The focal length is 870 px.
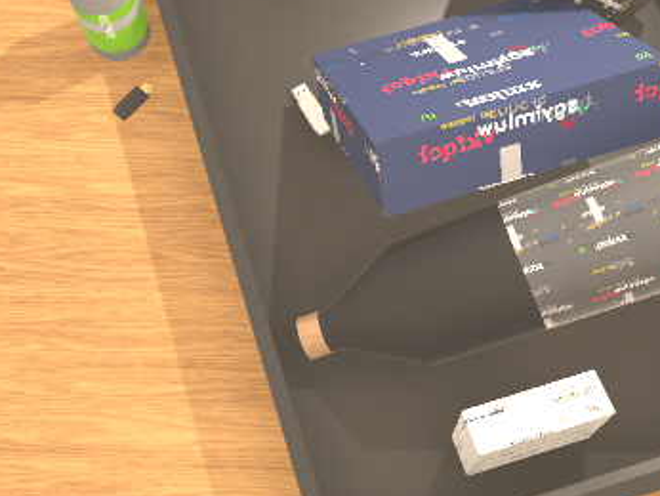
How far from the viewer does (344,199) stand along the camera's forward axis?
666 millimetres

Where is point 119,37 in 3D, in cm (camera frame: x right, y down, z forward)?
(-16.4, -16.4, 65.5)

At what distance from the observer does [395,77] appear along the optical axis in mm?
590

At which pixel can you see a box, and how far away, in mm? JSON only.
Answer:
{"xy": [489, 100], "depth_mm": 544}

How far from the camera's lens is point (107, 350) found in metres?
0.636

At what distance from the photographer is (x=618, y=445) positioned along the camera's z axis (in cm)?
63.0

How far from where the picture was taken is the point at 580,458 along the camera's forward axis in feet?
2.057

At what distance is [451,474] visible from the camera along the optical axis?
621mm

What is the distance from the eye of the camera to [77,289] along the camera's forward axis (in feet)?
2.118

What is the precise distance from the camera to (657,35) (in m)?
0.708

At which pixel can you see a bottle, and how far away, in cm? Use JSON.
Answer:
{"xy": [569, 248], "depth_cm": 54.2}

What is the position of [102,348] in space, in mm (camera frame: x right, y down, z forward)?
(-168, 73, 636)
